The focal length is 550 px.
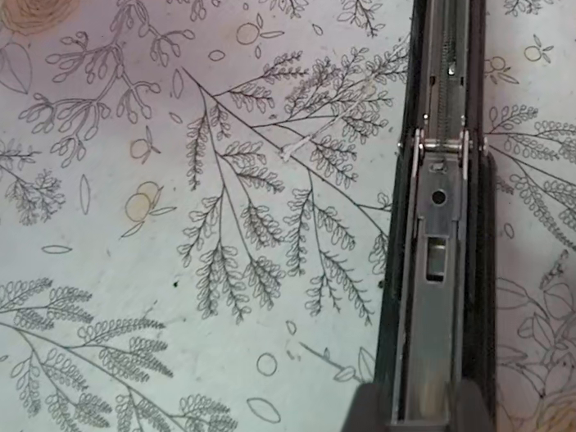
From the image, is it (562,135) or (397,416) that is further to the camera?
(562,135)

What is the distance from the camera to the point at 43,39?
0.244 m

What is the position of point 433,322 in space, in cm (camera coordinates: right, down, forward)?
(3.8, 2.5, 14.3)

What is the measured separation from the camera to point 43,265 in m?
0.217

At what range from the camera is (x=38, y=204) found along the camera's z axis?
22.4 cm

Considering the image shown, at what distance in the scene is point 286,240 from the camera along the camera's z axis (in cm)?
19.0

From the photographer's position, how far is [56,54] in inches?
9.44

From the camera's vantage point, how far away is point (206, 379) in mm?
189

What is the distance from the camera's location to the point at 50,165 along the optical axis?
227mm

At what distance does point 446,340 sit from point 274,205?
0.249 feet

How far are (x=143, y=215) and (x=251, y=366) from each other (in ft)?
0.205

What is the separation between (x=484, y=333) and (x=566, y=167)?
0.186ft

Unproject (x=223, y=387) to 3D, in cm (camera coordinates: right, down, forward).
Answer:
(-1.6, 4.6, 18.6)

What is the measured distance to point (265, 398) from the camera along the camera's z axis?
0.181 m

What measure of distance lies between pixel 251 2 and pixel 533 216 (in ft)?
0.434

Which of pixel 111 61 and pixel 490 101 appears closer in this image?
pixel 490 101

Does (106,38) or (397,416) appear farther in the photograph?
(106,38)

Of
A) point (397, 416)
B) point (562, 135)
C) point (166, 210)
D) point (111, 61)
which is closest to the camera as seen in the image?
point (397, 416)

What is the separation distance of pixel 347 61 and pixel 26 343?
135 millimetres

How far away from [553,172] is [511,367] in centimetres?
5.7

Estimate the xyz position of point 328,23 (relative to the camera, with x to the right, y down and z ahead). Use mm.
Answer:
(16, -68, 203)

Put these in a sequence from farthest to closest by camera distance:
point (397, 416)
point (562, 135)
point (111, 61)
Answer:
point (111, 61) > point (562, 135) > point (397, 416)

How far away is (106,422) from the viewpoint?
197 millimetres
